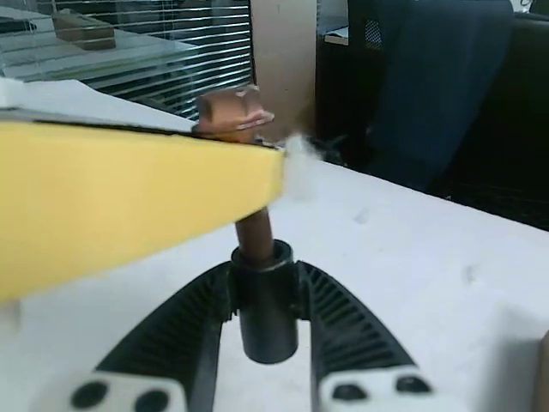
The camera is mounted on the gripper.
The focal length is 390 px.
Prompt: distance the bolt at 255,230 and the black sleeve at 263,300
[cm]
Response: Roughly 2.3cm.

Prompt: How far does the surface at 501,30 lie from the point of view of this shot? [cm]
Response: Roughly 44.1cm.

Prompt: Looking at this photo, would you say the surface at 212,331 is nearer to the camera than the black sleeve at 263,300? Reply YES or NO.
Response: YES.

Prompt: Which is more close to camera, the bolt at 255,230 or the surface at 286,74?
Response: The bolt at 255,230.

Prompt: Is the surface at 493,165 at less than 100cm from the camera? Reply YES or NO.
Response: YES.

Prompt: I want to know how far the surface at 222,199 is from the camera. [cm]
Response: Roughly 8.8cm.

